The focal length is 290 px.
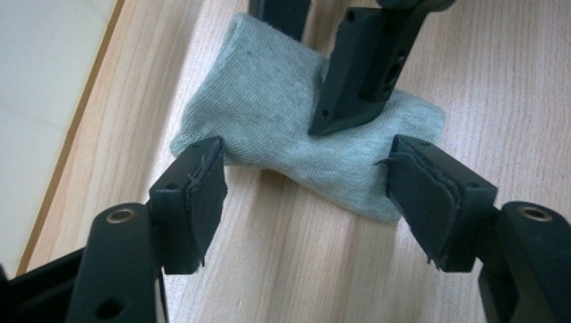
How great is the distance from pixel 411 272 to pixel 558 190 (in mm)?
63

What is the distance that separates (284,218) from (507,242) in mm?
74

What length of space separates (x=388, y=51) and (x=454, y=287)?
86 mm

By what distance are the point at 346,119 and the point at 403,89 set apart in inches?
2.13

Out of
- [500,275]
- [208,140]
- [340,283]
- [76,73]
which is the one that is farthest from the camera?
[76,73]

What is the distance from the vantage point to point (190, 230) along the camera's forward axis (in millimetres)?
70

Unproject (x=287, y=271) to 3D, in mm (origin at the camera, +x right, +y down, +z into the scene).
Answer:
(1, 42, 112)

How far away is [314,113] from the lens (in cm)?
8.8

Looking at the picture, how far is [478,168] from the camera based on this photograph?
0.112m

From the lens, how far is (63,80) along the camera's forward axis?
0.408 feet

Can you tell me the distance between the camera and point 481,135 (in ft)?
0.377

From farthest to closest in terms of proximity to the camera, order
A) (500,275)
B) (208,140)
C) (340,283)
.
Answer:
(340,283)
(208,140)
(500,275)

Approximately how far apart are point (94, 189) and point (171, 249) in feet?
0.266

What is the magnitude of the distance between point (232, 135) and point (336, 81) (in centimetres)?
3.4

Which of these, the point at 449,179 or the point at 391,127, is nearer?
the point at 449,179

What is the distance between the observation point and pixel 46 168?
0.124m

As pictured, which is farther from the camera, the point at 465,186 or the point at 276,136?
the point at 276,136

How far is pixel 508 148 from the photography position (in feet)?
0.369

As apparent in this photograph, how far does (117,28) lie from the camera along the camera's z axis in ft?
0.482

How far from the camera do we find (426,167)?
75 millimetres

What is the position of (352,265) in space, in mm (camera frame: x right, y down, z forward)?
(26, 40, 110)

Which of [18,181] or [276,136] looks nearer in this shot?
[276,136]

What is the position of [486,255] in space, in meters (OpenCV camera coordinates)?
(0.046, 0.021, 0.065)
